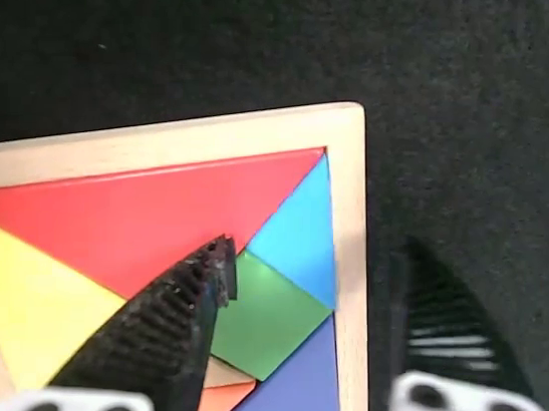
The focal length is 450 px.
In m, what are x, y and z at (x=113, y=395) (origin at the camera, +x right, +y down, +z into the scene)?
(-0.027, 0.031, 0.077)

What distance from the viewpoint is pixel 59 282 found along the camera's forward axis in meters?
0.134

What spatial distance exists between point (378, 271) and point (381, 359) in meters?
0.039

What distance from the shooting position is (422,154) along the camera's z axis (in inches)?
5.51

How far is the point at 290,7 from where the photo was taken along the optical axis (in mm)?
115

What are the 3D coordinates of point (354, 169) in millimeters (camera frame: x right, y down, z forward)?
(24, -10, 133)

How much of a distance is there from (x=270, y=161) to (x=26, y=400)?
7.9 centimetres

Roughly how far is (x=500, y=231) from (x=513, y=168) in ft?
0.074

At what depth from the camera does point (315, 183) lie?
0.437 ft

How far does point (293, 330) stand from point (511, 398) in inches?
3.29

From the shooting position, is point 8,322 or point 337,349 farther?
point 337,349

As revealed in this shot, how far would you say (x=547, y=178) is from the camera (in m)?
0.152

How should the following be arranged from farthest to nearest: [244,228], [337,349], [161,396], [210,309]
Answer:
[337,349], [244,228], [210,309], [161,396]

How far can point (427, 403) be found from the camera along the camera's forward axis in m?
0.077

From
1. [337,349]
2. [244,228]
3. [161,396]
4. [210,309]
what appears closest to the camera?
[161,396]

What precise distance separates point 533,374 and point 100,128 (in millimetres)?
187

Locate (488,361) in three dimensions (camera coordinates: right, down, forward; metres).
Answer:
(0.040, 0.029, 0.086)

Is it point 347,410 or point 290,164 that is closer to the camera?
point 290,164

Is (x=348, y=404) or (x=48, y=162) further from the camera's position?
(x=348, y=404)

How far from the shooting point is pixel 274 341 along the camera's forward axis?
15.4 cm

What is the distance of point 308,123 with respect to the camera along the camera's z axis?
12.5cm

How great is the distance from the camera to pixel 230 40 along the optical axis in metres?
0.116

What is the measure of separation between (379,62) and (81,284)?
107 millimetres
